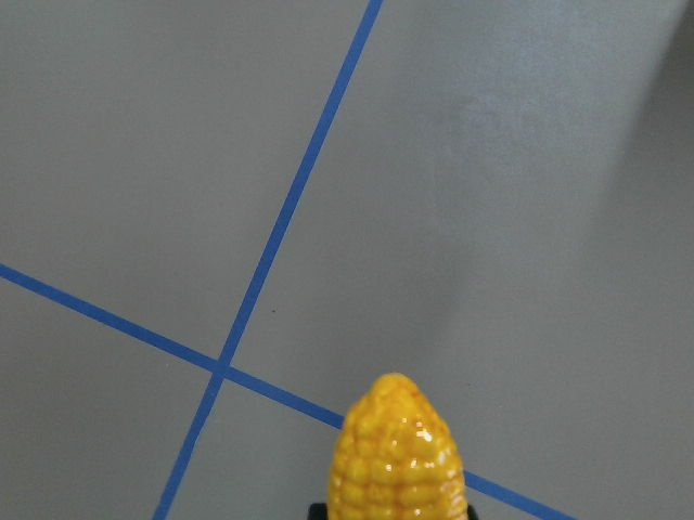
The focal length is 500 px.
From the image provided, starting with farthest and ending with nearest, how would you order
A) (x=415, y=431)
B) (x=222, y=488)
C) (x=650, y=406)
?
(x=222, y=488), (x=650, y=406), (x=415, y=431)

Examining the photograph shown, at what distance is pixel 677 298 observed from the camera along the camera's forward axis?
0.355 m

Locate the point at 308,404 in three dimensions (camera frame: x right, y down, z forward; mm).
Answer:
(-29, 111, 378)

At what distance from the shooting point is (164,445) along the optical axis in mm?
388

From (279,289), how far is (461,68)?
0.219 m

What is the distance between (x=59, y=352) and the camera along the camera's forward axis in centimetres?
40.2

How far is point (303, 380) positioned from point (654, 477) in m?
0.258

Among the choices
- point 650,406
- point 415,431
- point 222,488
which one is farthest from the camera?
point 222,488

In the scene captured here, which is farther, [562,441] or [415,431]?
[562,441]

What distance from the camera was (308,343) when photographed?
38.0 centimetres

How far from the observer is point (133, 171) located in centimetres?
40.3

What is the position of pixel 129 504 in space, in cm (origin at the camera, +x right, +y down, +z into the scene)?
(-16.9, 19.2, 38.8)

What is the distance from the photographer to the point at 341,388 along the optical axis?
37.6cm

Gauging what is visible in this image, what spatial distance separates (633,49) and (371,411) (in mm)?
348

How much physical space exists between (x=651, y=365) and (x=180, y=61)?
0.425m

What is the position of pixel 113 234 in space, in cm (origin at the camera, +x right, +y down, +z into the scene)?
(-18.8, -1.9, 40.2)

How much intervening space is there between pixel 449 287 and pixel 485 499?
0.155 m

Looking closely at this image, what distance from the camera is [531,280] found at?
0.366 meters

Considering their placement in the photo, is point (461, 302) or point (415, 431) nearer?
point (415, 431)

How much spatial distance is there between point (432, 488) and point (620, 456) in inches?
10.37

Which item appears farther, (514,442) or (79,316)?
(79,316)

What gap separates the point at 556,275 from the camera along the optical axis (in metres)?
0.364

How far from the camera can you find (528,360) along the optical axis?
1.190ft
